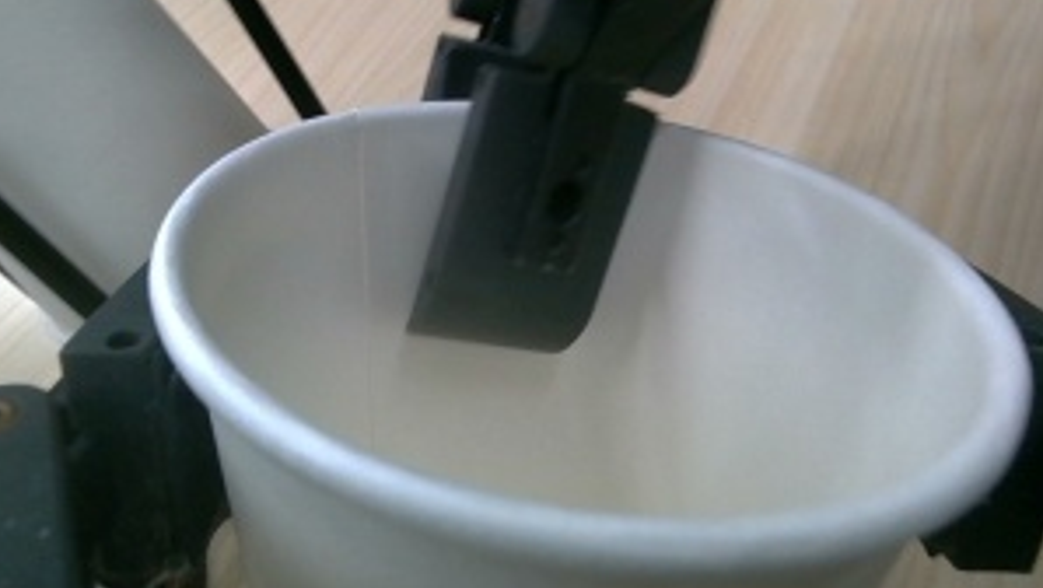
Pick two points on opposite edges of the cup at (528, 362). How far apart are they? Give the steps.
True span: about 6.6 cm
Endpoints: (176, 362), (1023, 362)
Span in the image = 1023 - 176 = 847 px
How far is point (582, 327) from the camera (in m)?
0.096
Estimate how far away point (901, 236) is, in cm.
7.7
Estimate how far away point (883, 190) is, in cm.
19.8
